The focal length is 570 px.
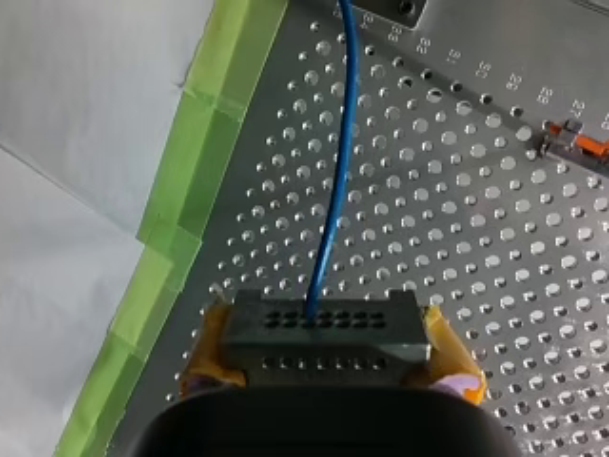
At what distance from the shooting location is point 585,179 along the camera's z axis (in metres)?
0.35

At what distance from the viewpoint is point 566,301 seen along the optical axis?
0.36m

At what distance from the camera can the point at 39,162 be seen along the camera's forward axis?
18.44 inches

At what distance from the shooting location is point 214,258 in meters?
0.43

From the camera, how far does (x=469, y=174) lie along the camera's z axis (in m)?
0.37

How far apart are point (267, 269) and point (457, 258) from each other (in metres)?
0.14

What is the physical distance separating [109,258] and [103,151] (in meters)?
0.08

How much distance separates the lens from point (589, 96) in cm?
34.0

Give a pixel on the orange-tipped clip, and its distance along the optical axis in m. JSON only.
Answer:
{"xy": [606, 149], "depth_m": 0.202}

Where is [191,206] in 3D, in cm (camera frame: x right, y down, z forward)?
(-8.4, -1.6, 42.8)

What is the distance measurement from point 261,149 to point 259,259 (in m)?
0.08

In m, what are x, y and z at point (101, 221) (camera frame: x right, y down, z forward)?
(-0.159, -0.005, 0.456)

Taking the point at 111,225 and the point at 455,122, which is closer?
the point at 455,122

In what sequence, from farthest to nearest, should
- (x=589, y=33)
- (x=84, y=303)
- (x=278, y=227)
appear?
(x=84, y=303) > (x=278, y=227) > (x=589, y=33)

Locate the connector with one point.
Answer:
(324, 322)

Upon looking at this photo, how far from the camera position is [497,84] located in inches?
13.93

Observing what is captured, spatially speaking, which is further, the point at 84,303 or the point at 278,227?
the point at 84,303

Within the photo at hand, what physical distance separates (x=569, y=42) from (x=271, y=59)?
187 millimetres

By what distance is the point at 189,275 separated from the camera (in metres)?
0.44

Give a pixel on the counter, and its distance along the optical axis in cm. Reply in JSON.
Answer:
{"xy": [482, 286], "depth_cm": 37.6}
